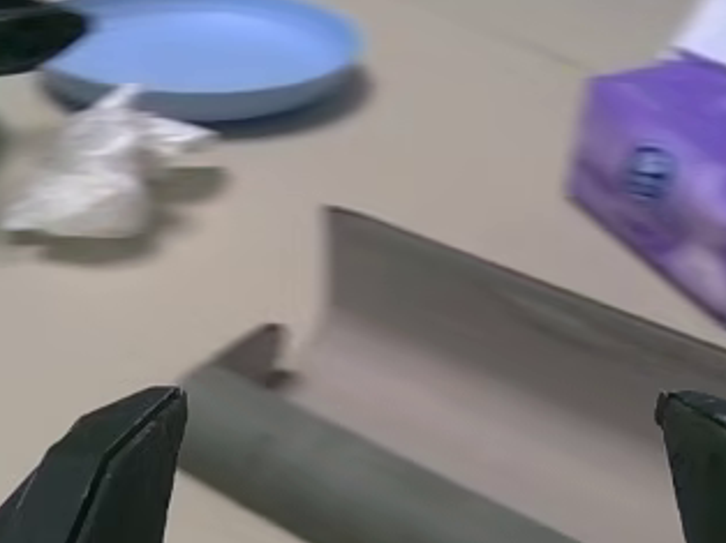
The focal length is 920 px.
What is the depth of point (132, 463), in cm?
10.3
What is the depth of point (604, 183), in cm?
39.4
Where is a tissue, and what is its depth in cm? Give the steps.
Position in the image: (116, 146)
Endpoints: (57, 145), (152, 211)
Span in the image = √((152 − 57)² + (211 − 145)²) = 116 px
Actual span ≈ 4.5 cm
Depth = focal length × actual span / span in the image = 920 × 4.5 / 116 = 35.7 cm
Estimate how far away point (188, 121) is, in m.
0.45
